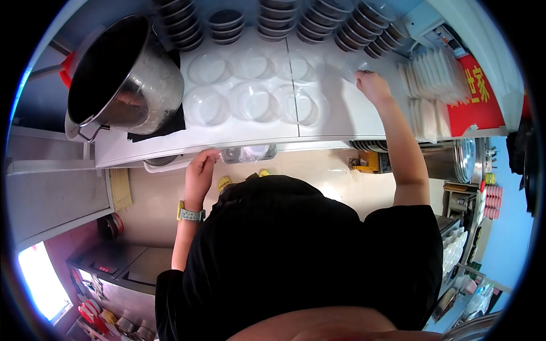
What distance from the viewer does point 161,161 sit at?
2.312 ft

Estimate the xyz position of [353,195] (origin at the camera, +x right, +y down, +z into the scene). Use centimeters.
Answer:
(78.0, 22.2, 152.1)

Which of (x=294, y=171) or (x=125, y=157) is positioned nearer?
(x=125, y=157)

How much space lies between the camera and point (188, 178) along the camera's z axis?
363 mm

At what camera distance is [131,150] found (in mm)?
404

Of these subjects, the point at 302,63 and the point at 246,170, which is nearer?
the point at 302,63

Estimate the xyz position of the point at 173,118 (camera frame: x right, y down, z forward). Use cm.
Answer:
(-25.9, -14.2, 39.6)

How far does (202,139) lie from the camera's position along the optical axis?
16.86 inches

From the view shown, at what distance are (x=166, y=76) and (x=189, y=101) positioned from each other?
5.06 inches

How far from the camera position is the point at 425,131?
16.65 inches

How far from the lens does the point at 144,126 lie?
327mm

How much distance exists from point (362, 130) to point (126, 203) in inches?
67.72

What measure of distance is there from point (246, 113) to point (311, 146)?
0.583m

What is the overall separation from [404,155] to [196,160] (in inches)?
18.17

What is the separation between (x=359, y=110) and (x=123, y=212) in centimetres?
183.7

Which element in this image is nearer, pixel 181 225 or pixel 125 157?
pixel 181 225

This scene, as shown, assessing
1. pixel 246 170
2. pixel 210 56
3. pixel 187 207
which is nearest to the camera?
pixel 187 207

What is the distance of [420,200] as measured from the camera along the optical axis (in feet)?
0.794

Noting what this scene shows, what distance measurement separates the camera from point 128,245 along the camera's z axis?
1075mm

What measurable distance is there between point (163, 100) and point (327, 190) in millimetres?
1433

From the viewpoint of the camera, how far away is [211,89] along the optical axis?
413 millimetres

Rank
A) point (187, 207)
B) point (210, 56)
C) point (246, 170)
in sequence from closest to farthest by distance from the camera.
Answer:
1. point (187, 207)
2. point (210, 56)
3. point (246, 170)

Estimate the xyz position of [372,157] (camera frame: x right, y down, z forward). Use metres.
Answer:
(0.730, -0.104, 1.113)
